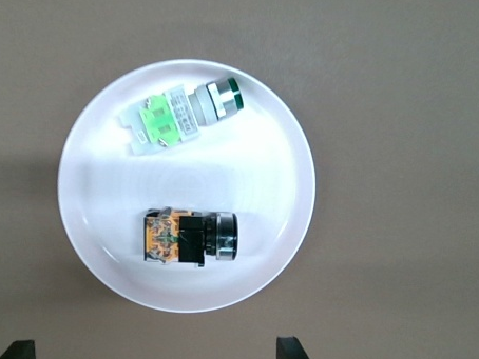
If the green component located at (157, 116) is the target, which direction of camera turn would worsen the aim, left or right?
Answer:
Right
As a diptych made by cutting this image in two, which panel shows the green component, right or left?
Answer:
Left
